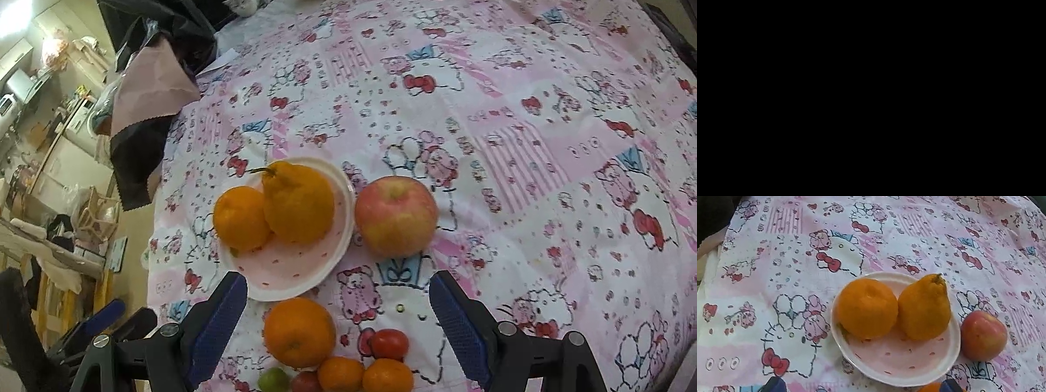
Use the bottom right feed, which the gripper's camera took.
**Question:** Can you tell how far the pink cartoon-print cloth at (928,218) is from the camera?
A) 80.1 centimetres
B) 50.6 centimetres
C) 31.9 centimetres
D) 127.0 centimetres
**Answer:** B

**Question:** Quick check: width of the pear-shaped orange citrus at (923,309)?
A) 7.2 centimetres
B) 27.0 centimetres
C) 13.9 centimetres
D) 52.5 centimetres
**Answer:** A

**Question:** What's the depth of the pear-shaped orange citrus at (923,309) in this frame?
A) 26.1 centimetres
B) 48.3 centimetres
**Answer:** A

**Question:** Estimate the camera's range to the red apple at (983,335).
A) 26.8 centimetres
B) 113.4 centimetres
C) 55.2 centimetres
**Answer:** A

